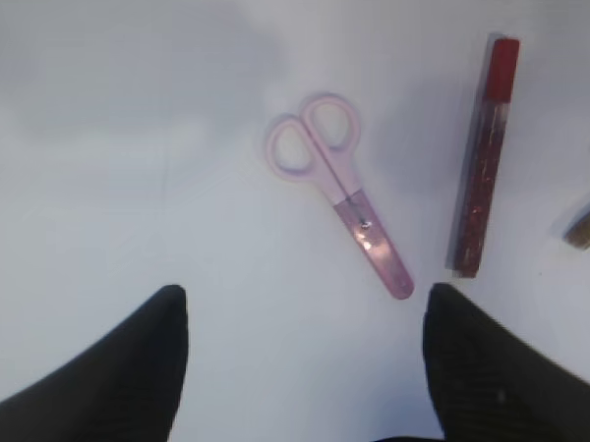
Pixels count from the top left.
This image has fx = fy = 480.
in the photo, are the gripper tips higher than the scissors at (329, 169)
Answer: No.
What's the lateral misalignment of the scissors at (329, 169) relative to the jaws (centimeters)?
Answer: Right by 1.4 centimeters.
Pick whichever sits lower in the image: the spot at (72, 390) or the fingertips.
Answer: The spot at (72, 390).
